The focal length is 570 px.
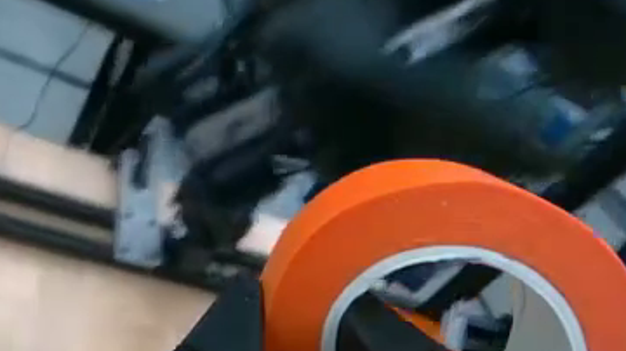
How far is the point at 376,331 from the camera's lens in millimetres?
81

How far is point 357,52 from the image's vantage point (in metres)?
0.17

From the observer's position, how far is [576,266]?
0.316 feet

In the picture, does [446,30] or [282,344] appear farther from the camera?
[446,30]

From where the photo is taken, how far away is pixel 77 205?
620mm

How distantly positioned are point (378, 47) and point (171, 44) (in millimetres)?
700

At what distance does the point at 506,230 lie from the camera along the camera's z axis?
9.5cm

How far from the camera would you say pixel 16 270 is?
528 mm

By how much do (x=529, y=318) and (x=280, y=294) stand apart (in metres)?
0.05

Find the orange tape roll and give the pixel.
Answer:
[458,313]

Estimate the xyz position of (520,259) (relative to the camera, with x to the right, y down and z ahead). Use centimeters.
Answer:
(3.3, 1.4, 9.6)

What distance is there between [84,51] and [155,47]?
1.86 m

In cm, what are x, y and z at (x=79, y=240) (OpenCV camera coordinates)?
(-25.8, 7.2, 58.9)

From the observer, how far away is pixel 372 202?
3.62 inches

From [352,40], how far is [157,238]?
1.690 ft

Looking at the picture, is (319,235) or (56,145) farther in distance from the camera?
(56,145)

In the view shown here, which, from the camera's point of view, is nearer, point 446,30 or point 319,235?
point 319,235

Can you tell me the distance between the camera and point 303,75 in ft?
0.54
